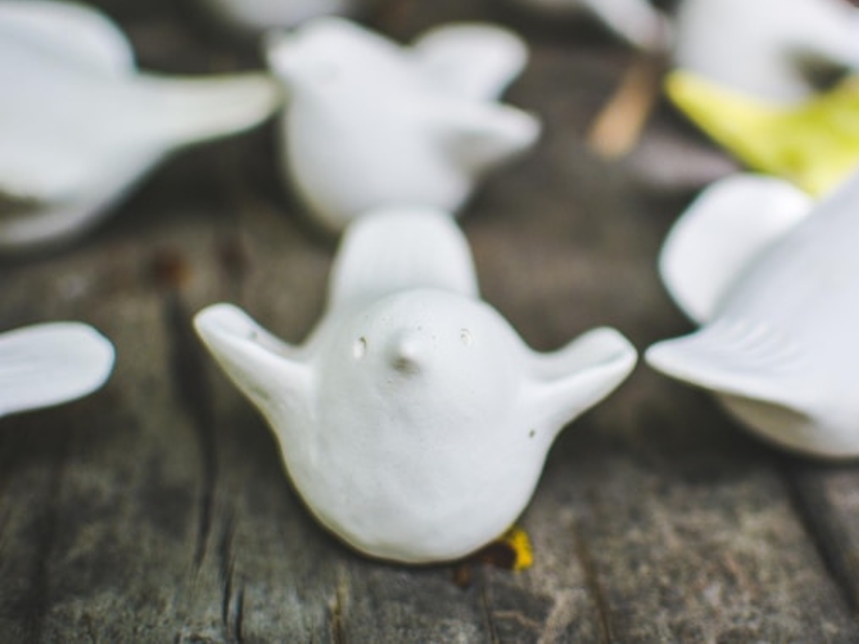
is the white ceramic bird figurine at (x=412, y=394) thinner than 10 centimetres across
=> Yes.
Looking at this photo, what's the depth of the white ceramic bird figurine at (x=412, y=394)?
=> The white ceramic bird figurine at (x=412, y=394) appears at a camera distance of 26.3 centimetres.
